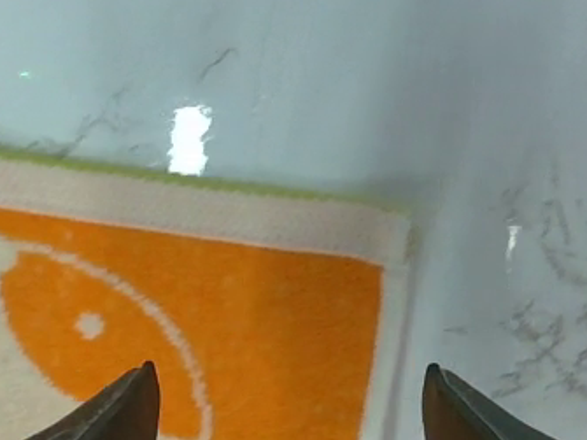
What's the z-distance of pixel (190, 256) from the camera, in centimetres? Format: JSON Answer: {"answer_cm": 19.1}
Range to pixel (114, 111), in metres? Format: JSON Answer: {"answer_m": 0.189}
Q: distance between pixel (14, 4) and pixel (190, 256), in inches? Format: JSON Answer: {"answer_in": 3.2}
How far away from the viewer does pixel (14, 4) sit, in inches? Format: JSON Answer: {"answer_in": 7.4}
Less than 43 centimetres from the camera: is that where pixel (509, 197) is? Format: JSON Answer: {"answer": true}
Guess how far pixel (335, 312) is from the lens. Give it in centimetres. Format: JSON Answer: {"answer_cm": 18.7}
